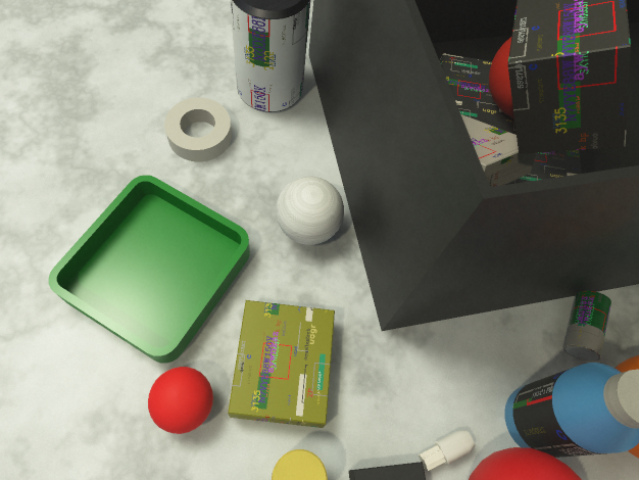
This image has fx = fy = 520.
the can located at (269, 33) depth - 41 cm
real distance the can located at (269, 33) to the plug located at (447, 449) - 34 cm
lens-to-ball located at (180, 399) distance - 34 cm
